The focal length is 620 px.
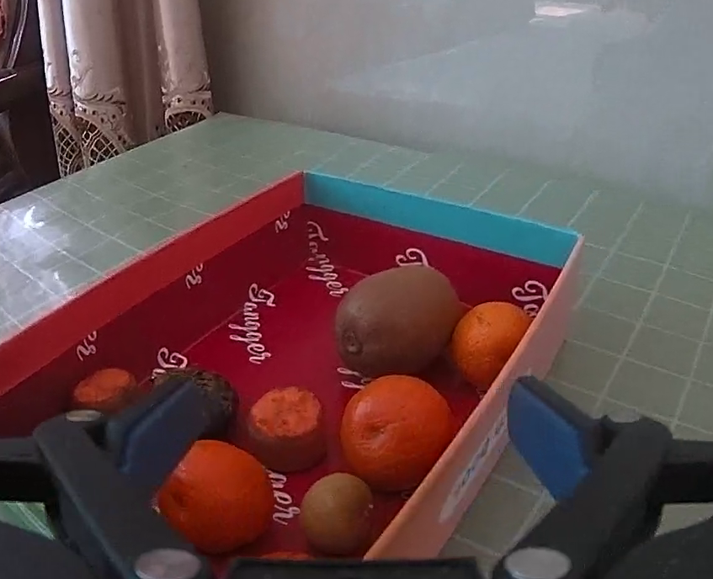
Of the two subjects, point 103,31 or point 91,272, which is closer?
point 91,272

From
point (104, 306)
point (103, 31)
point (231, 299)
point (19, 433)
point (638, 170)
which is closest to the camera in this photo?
point (19, 433)

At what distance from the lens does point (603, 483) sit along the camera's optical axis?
0.07 meters

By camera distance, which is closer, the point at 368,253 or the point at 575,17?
the point at 368,253

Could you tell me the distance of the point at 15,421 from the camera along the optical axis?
22.0 cm

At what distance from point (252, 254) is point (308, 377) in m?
0.08

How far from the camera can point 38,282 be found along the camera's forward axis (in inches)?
14.29

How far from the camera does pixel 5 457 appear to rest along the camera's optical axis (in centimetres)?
7.9

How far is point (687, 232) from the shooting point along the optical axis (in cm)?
38.1

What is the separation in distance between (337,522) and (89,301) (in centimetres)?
13.7

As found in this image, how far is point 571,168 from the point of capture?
494 millimetres

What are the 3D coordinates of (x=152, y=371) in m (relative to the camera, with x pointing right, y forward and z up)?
(-0.096, 0.285, -0.040)

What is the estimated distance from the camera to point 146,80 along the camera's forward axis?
66.9 centimetres

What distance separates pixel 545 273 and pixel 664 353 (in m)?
0.07

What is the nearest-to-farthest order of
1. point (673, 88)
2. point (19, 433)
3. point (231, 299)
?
1. point (19, 433)
2. point (231, 299)
3. point (673, 88)

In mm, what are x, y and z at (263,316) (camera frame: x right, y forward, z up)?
(-48, 323, -14)

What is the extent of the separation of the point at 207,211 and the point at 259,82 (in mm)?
290

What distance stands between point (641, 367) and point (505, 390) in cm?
11.4

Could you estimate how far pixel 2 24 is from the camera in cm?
70.1

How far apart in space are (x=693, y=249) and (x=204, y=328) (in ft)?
0.99

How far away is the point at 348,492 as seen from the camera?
19.5 cm

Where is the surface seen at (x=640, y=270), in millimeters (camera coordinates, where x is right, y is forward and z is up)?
(169, 348, 9)

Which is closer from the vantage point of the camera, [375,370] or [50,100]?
[375,370]
